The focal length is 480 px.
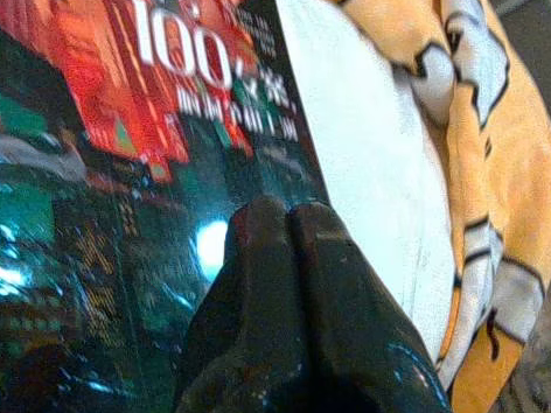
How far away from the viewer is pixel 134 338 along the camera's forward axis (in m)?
0.10

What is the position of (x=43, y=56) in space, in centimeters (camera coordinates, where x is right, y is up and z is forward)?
(-5.6, 3.6, 10.7)

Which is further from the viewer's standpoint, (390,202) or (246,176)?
(390,202)

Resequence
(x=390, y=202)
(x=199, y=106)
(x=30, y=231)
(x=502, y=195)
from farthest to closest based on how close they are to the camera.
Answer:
(x=502, y=195)
(x=390, y=202)
(x=199, y=106)
(x=30, y=231)

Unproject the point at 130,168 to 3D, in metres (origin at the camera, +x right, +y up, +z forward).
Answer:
(-0.037, 0.010, 0.115)

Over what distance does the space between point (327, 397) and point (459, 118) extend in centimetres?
38.2

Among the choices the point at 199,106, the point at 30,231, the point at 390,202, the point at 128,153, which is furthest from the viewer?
the point at 390,202

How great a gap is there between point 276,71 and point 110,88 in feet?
0.29

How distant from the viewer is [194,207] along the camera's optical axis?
12.7cm

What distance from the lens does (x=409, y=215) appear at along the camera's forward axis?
1.015 feet

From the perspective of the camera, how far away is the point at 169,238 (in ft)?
0.39

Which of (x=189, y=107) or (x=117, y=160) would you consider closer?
(x=117, y=160)

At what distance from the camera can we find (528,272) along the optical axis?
0.46 m

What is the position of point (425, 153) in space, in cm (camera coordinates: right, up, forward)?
(11.7, 4.2, 36.9)

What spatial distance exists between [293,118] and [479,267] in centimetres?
24.7

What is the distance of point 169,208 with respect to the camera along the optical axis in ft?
0.40

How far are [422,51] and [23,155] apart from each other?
34.9 cm

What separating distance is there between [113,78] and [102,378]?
7.5 centimetres

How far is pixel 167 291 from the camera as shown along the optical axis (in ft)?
0.37

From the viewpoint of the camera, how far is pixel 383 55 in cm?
36.9

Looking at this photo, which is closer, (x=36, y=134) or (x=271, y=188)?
(x=36, y=134)

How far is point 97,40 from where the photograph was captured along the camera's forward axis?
0.12 metres

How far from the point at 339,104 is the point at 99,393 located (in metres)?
0.22
